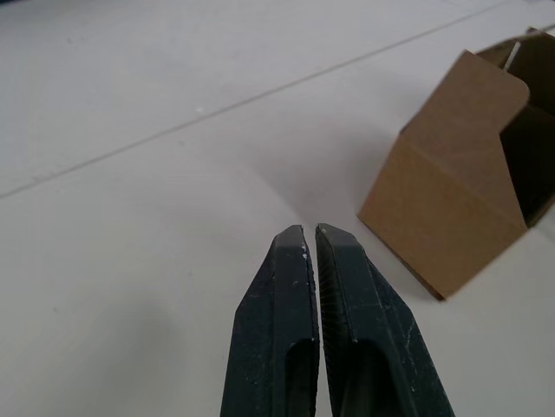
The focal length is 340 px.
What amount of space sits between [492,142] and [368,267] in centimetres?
10.7

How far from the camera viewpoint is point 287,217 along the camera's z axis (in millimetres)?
195

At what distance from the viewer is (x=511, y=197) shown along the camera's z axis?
0.14m

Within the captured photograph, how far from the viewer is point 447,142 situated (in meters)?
0.15

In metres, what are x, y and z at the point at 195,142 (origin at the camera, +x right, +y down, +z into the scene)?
(-0.055, -0.043, 0.228)

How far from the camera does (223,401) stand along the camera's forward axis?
0.05m

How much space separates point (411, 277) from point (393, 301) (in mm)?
124

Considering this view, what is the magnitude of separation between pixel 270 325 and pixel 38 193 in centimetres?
19.2

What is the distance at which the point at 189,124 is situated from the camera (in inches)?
9.35

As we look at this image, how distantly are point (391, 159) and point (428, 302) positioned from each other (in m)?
0.08

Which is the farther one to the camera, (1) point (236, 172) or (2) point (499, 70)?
(1) point (236, 172)

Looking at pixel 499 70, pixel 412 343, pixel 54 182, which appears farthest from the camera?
pixel 54 182

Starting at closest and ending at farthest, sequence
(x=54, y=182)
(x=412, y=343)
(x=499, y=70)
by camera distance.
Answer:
(x=412, y=343), (x=499, y=70), (x=54, y=182)

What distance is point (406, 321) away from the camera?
0.208ft

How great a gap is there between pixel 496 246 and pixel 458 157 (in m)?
0.04

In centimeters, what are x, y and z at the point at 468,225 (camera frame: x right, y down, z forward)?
(8.5, 0.9, 15.2)

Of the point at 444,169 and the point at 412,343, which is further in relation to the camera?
the point at 444,169

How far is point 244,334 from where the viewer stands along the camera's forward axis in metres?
0.06

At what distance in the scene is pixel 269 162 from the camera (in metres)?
0.22

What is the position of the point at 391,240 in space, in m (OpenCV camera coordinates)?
(0.061, 0.018, 0.184)

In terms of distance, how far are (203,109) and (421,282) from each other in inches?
7.24

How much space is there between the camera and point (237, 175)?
213 millimetres

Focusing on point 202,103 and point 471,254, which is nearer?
point 471,254
